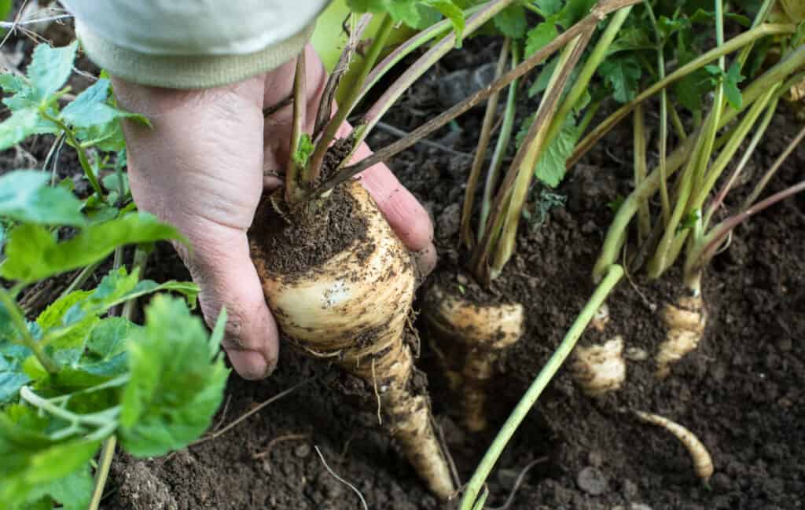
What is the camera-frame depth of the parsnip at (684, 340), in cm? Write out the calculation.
Edge pixels: (677, 298), (665, 374)
Real size parallel to the image plane ≈ 4.2 cm
Size in the image = √((677 − 665)² + (374 − 298)²) = 77 px
Focal length ≈ 1220 px
Depth = focal length × real size ÷ size in the image = 1220 × 4.2 ÷ 77 = 66.5 cm
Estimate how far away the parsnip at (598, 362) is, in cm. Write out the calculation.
Edge pixels: (597, 344), (597, 396)
Real size parallel to the image plane ≈ 2.9 cm
Size in the image = 396 − 344 = 52 px
Depth = focal length × real size ÷ size in the image = 1220 × 2.9 ÷ 52 = 68.0 cm
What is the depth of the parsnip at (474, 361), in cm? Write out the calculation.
Edge pixels: (469, 299), (470, 431)
Real size parallel to the image plane ≈ 7.2 cm
Size in the image = √((470 − 469)² + (431 − 299)²) = 132 px
Depth = focal length × real size ÷ size in the image = 1220 × 7.2 ÷ 132 = 66.5 cm
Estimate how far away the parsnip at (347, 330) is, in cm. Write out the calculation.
Edge pixels: (349, 183), (450, 498)
Real size parallel to the image plane ≈ 16.1 cm
Size in the image = √((450 − 349)² + (498 − 183)²) = 331 px
Depth = focal length × real size ÷ size in the image = 1220 × 16.1 ÷ 331 = 59.3 cm
